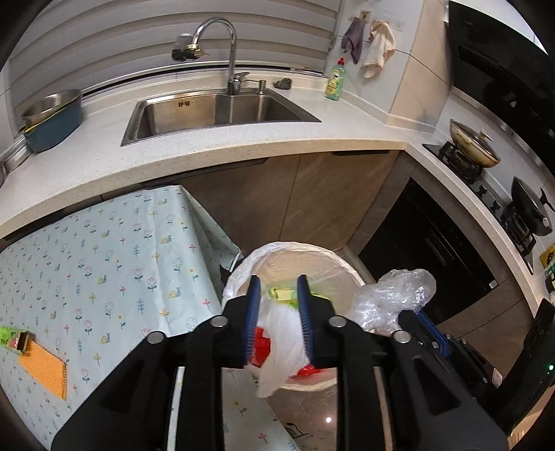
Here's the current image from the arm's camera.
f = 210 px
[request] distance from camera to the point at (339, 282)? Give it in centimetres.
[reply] 39 centimetres.
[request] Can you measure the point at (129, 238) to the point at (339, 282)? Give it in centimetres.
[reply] 40 centimetres.
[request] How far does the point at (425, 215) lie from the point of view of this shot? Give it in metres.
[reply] 0.73 metres.
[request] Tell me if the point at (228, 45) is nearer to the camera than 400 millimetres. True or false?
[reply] False.
